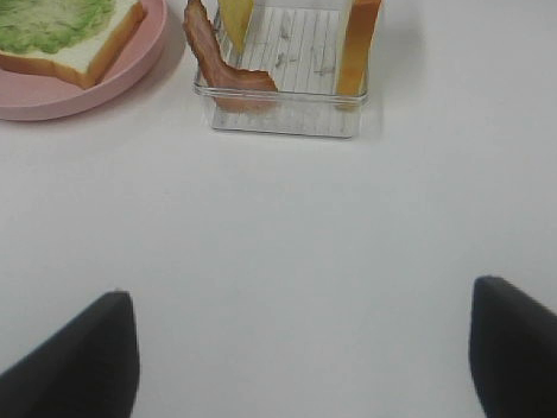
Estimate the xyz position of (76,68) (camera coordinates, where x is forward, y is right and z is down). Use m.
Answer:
(0.496, -0.168, -0.118)

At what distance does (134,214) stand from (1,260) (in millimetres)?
92

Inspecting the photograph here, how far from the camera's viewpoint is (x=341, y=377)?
358 millimetres

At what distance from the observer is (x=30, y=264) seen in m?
0.414

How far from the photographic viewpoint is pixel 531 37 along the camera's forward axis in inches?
21.14

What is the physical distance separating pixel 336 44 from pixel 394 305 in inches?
10.29

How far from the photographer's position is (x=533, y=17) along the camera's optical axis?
0.554 m

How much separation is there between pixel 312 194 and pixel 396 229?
0.066 m

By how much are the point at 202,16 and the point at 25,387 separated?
1.314ft

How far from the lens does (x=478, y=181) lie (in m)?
0.441

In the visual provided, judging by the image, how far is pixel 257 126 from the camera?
47.3 cm

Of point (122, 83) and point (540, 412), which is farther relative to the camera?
point (122, 83)

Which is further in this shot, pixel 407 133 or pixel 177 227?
pixel 407 133

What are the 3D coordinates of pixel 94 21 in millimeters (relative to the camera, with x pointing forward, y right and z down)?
(528, -164, -167)

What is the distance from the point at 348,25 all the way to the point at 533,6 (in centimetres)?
25.0

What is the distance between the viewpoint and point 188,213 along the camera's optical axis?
1.423ft

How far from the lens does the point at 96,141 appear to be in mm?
479

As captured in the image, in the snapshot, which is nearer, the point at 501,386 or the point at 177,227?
the point at 501,386

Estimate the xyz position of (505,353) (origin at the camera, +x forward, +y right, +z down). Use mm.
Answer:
(104, 39, 25)

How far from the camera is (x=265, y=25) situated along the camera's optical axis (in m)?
0.561

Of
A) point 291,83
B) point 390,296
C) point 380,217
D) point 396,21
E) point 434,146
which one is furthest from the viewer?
point 396,21

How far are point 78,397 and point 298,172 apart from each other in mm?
366

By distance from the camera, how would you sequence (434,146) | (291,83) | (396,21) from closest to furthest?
1. (434,146)
2. (291,83)
3. (396,21)
